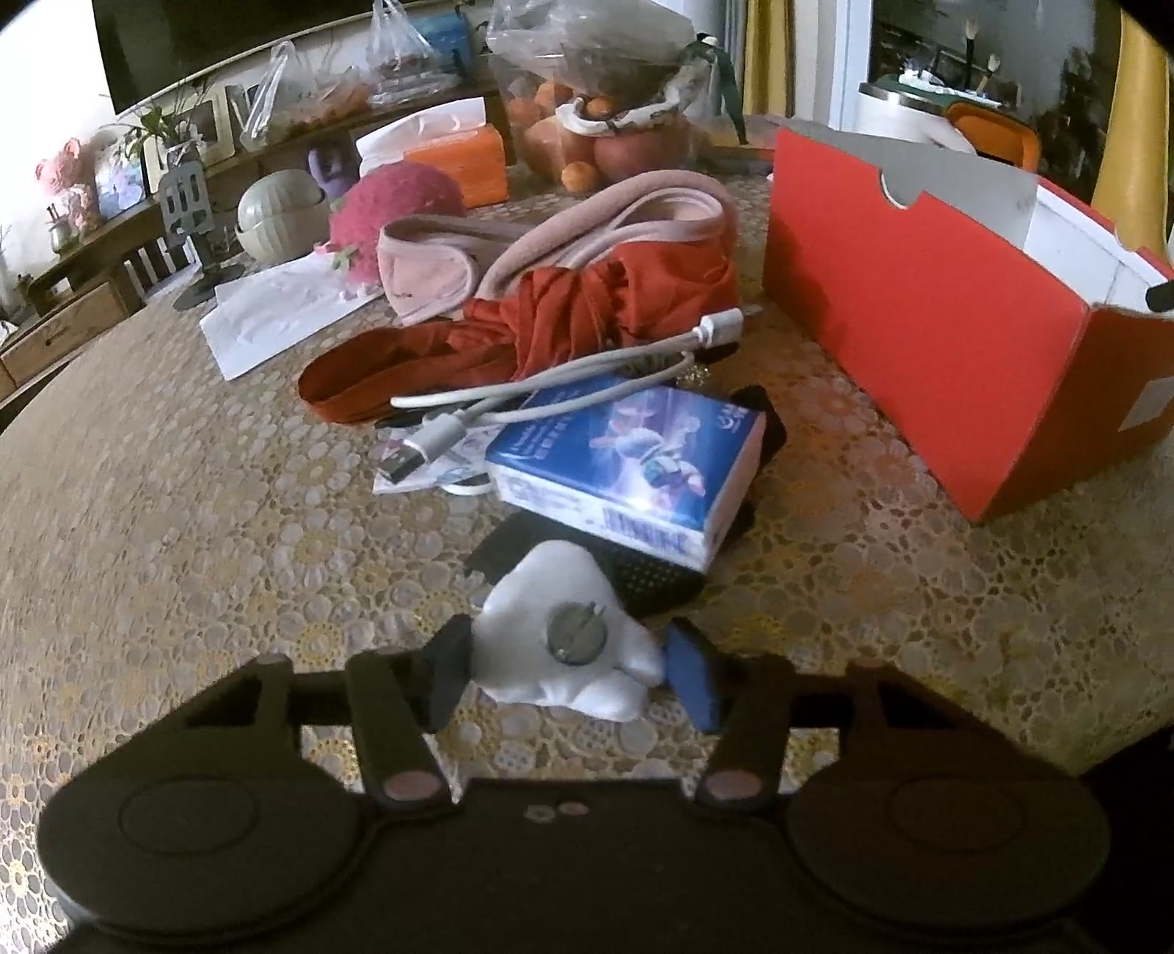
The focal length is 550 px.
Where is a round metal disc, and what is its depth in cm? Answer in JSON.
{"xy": [573, 639], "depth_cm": 13.4}
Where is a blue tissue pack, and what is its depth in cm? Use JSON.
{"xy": [632, 459], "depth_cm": 15.4}
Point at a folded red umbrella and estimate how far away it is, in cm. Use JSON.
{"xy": [558, 316], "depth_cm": 21.0}
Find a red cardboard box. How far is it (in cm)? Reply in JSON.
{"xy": [932, 331], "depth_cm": 18.6}
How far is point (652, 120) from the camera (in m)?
0.397
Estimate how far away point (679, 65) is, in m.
0.374
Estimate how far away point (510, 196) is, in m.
0.467
